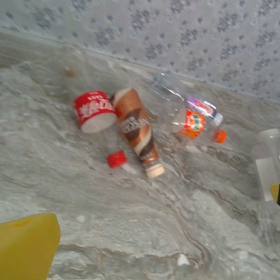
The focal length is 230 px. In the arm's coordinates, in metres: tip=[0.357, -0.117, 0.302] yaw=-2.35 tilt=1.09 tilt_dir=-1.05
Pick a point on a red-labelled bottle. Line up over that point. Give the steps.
Red-labelled bottle: at (95, 110)
Going straight down, the gripper lands at: (77, 268)
Offset right in the picture ≈ -0.026 m, after correcting for the viewing angle (in raw pixels, the point is right of the landing spot)
Offset up in the picture ≈ 0.217 m
Picture right, in the arm's axes = (cos(yaw), sin(yaw)) = (cos(-2.35), sin(-2.35)) = (-0.703, -0.711)
Picture up, in the arm's axes = (-sin(yaw), cos(yaw)) = (0.711, -0.703)
Move = offset right × picture right + offset up × picture up = -0.026 × (-0.703, -0.711) + 0.217 × (0.711, -0.703) = (0.173, -0.134) m
New position = tip + move = (0.357, -0.117) + (0.173, -0.134) = (0.530, -0.251) m
Length of the move = √(0.173² + (-0.134)²) = 0.219 m
Lined up before moving (within 0.02 m)? 0.219 ≥ 0.02, so no
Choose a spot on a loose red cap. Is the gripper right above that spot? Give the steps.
Loose red cap: at (116, 159)
Going straight down, the gripper lands at: (77, 268)
Offset right in the picture ≈ 0.023 m
Offset up in the picture ≈ 0.150 m
Picture right, in the arm's axes = (cos(yaw), sin(yaw)) = (cos(-2.35), sin(-2.35)) = (-0.703, -0.711)
Picture up, in the arm's axes = (-sin(yaw), cos(yaw)) = (0.711, -0.703)
Move = offset right × picture right + offset up × picture up = 0.023 × (-0.703, -0.711) + 0.150 × (0.711, -0.703) = (0.090, -0.122) m
New position = tip + move = (0.357, -0.117) + (0.090, -0.122) = (0.447, -0.239) m
Length of the move = √(0.090² + (-0.122)²) = 0.152 m
Lined up (within 0.02 m)? 0.152 ≥ 0.02, so no
